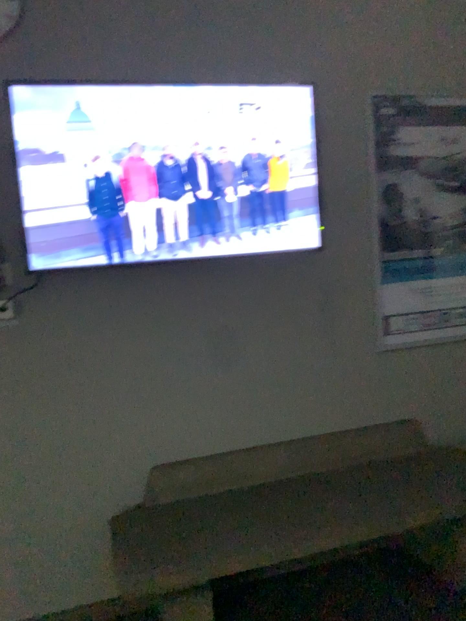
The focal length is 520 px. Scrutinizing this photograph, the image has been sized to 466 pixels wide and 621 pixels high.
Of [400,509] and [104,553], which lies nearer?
[400,509]

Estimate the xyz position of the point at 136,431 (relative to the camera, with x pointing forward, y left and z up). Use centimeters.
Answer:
(223, 41, -55)

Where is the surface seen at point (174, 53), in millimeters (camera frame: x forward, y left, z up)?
(2156, 238, 1041)

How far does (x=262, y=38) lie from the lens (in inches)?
89.8

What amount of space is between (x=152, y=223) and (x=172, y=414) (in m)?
0.83

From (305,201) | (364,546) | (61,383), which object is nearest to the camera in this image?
(61,383)

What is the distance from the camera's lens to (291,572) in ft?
7.68

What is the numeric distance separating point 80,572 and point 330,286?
1.66 m

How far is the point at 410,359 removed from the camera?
2553 mm

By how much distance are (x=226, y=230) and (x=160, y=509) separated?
3.93ft

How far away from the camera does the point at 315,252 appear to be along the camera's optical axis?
7.84 ft

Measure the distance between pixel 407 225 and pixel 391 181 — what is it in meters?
0.23

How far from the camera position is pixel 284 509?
2.06 m

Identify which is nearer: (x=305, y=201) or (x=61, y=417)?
(x=61, y=417)

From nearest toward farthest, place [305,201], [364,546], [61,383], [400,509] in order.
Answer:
1. [400,509]
2. [61,383]
3. [305,201]
4. [364,546]

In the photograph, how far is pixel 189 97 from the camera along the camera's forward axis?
211 centimetres

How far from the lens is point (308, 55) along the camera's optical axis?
2.31 metres

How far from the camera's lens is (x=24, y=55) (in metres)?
2.00

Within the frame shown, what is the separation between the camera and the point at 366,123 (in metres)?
2.43

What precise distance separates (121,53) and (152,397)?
1.43 metres

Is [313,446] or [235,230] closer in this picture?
[235,230]

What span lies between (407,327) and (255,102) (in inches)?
50.8

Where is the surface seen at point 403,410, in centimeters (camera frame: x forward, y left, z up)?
(257, -85, -53)
